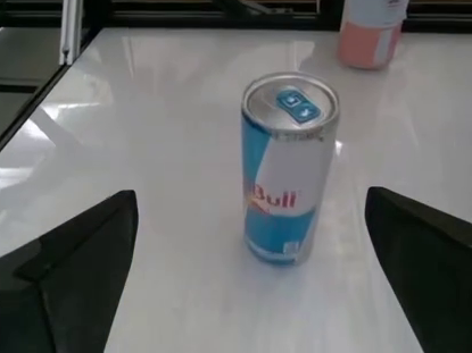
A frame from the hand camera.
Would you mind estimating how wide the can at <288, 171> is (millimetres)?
49 millimetres
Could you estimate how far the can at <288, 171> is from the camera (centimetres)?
20.0 centimetres
